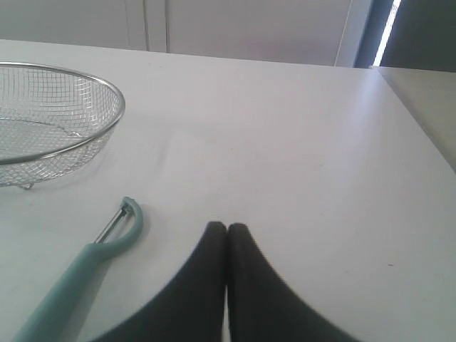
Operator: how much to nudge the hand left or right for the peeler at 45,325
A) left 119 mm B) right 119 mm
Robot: A
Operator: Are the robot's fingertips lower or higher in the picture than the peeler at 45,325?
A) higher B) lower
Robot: A
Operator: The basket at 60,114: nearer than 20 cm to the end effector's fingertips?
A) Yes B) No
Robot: B
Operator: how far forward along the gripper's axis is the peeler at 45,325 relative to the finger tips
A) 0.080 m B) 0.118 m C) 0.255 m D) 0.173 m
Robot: A
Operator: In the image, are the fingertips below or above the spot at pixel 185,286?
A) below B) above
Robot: B
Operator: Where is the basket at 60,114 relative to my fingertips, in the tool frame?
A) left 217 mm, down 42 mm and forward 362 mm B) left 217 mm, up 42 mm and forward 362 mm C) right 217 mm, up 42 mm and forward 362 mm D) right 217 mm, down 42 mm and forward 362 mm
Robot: A
